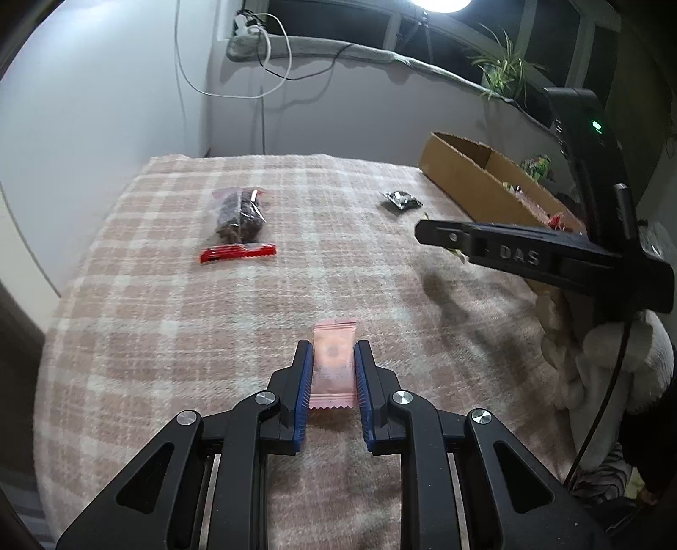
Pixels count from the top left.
Of the plaid blanket at pixel (169,322) and the red seal at pixel (238,253), which has the smaller depth?
A) the plaid blanket
B) the red seal
A
I'm trying to tell which is farther from the camera, the surface at (322,437) or the surface at (315,148).
A) the surface at (315,148)
B) the surface at (322,437)
A
What's the distance to the surface at (436,414) from the camera position?
A) 17 mm
B) 69 mm
C) 138 mm
D) 34 mm
B
how far away is the surface at (267,303) from the camera in this shot
A) 152 mm
B) 78 mm
A
Find the distance between the pink candy packet at pixel (333,364) and the camera.
A) 63 mm
B) 111 mm
B
Give me the depth of the surface at (321,489).
A) 52 mm
B) 88 mm
C) 30 mm
D) 151 mm
B
